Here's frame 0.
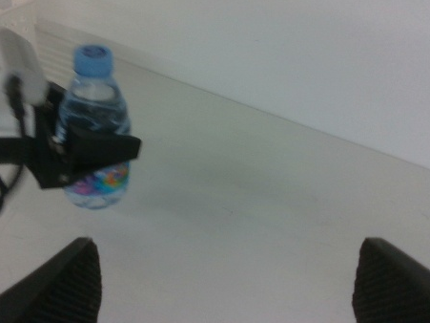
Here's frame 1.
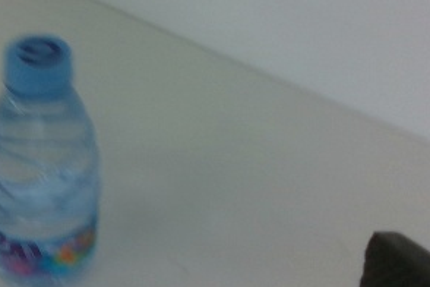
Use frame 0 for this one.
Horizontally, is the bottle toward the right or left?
left
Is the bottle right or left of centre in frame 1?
left
